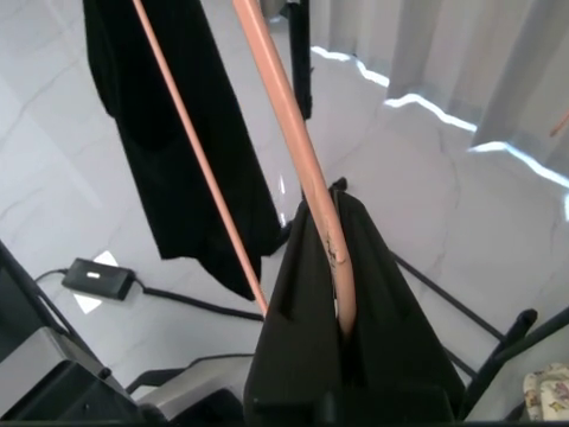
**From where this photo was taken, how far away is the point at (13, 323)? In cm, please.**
It's about 42.8 centimeters away.

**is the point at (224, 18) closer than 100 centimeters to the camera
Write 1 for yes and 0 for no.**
0

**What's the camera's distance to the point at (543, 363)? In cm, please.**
101.0 centimeters, roughly.

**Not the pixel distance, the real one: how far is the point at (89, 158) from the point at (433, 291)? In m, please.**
1.374 meters

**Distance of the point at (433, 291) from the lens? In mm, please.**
Maybe 1156 millimeters.

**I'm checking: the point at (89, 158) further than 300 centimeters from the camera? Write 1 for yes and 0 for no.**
0

